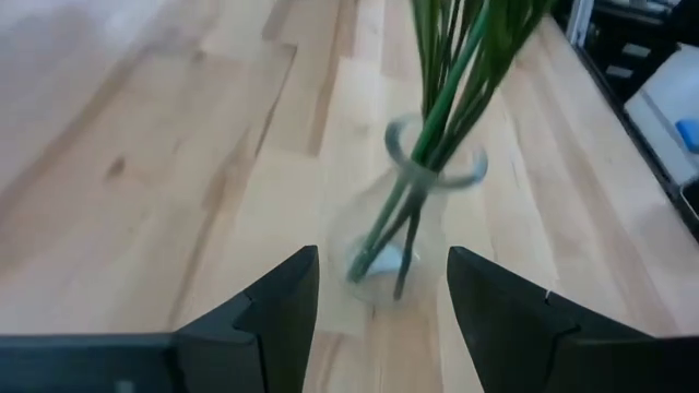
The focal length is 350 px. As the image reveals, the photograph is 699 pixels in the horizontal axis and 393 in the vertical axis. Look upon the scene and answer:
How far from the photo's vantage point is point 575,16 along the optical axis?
0.517 m

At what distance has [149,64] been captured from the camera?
0.316 meters

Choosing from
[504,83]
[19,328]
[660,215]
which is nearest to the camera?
[19,328]

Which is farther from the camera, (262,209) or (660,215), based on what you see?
(660,215)

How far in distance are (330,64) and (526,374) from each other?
0.353 metres

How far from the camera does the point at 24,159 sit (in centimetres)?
22.9

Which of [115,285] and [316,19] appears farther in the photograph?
[316,19]

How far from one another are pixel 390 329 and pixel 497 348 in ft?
0.452

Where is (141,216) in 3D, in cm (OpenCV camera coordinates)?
(-13.2, 1.1, 22.0)

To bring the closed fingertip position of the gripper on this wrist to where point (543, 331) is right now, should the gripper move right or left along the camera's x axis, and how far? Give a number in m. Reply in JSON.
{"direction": "right", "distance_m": 0.023}

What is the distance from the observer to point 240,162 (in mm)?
264

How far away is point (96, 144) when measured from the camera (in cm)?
24.8

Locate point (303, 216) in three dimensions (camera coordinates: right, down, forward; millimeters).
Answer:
(-34, 12, 243)

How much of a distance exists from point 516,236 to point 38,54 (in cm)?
42.0

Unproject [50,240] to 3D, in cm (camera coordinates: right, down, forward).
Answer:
(-17.3, 2.3, 20.0)

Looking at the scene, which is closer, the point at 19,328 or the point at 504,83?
the point at 19,328

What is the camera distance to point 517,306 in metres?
0.069

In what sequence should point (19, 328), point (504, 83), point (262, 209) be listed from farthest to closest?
point (504, 83) → point (262, 209) → point (19, 328)

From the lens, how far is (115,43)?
1.074 ft

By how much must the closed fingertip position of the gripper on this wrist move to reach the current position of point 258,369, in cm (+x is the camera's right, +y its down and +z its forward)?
(-2.5, 0.8, -5.3)

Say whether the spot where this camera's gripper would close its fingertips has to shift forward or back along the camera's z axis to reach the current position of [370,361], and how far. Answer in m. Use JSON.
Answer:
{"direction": "forward", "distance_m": 0.084}

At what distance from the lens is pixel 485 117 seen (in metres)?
0.357

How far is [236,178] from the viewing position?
0.831ft

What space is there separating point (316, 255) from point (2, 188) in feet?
0.772

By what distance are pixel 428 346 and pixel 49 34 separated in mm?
412

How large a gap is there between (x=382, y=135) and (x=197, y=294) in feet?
0.640

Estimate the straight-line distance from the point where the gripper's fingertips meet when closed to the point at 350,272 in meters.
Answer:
0.115
